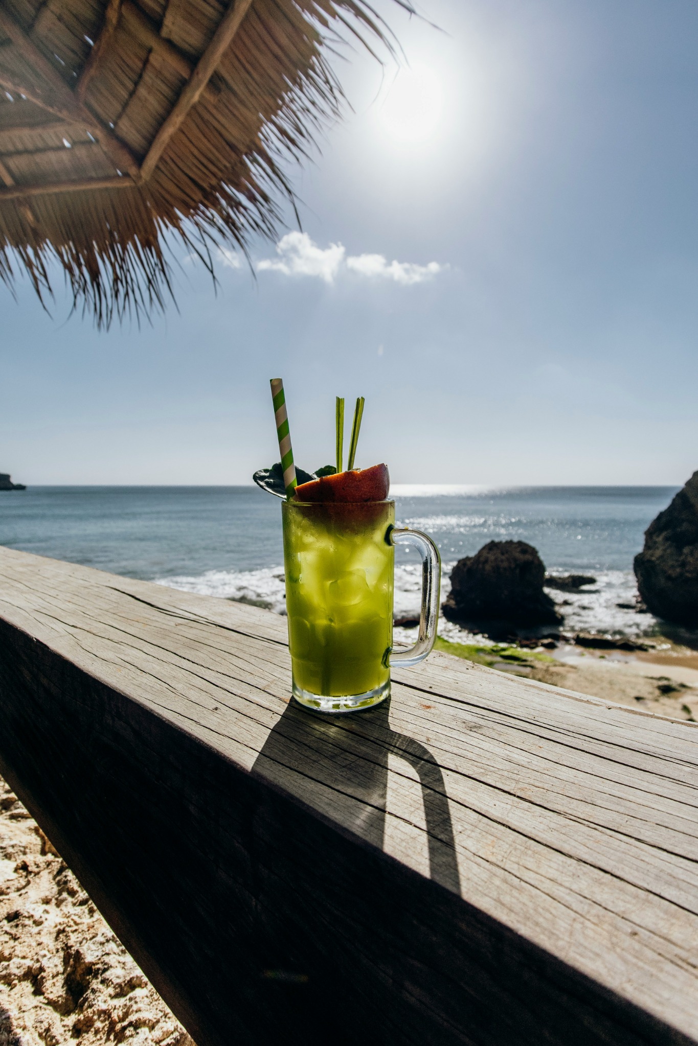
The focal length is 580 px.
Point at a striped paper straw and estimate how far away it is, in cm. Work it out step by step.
Location: (284, 436)
Opposite edges: (275, 377), (291, 497)
Apparent size = sqrt((291 - 275)^2 + (497 - 377)^2) = 121 px
Actual size ≈ 8.3 cm
Distance = focal length * actual size / apparent size = 580 * 8.3 / 121 = 39.8 cm
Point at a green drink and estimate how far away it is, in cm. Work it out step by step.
Location: (343, 572)
Opposite edges: (277, 377), (365, 707)
Apparent size = sqrt((365 - 277)^2 + (707 - 377)^2) = 342 px
Actual size ≈ 22.9 cm
Distance = focal length * actual size / apparent size = 580 * 22.9 / 342 = 38.8 cm
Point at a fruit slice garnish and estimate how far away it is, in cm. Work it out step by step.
Location: (347, 486)
Opposite edges: (295, 493), (389, 480)
Apparent size = sqrt((389 - 295)^2 + (493 - 480)^2) = 95 px
Actual size ≈ 6.3 cm
Distance = focal length * actual size / apparent size = 580 * 6.3 / 95 = 38.5 cm
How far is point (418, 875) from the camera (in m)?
0.25
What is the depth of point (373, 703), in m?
0.41
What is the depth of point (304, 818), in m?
0.29
